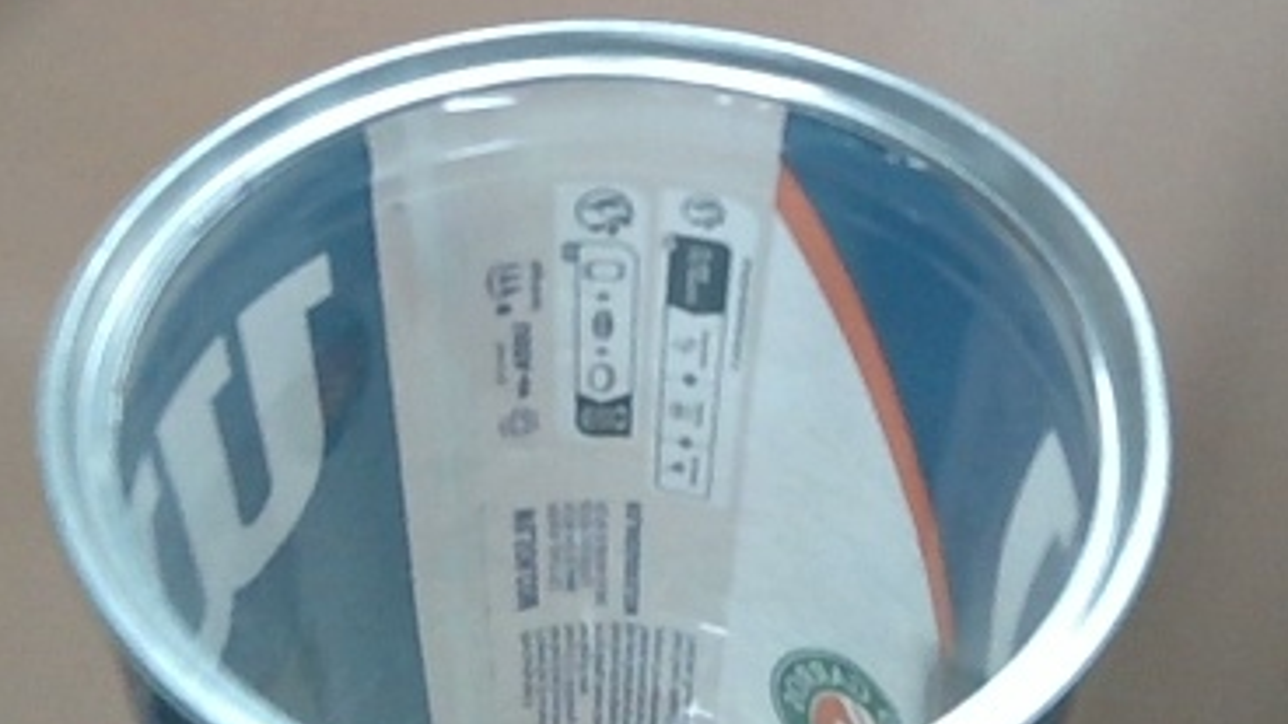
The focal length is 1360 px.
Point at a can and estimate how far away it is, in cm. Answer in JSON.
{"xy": [603, 445], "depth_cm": 17.1}
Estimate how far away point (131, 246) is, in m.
0.123
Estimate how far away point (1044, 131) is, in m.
0.557
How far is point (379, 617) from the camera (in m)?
0.174
